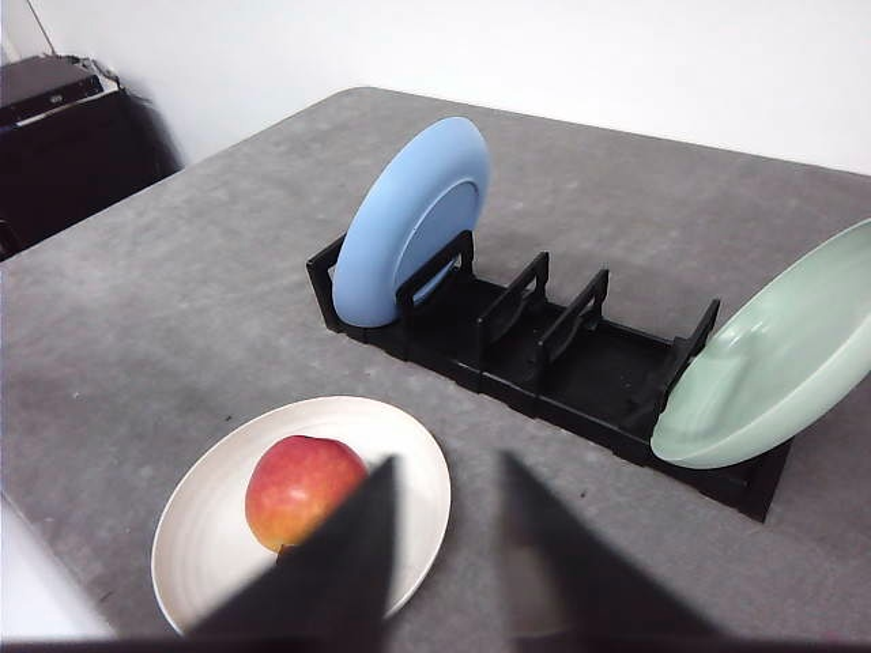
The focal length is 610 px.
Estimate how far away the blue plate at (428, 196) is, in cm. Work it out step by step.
Actual size ≈ 18.4 cm
Opposite edges: (335, 307), (481, 137)
Size in pixels = √((481 - 335)² + (307 - 137)²) = 224 px
Distance from the camera = focal length × actual size / size in pixels = 610 × 18.4 / 224 = 50.1 cm
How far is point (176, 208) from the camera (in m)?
0.836
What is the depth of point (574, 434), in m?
0.469
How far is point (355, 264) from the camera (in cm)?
45.9
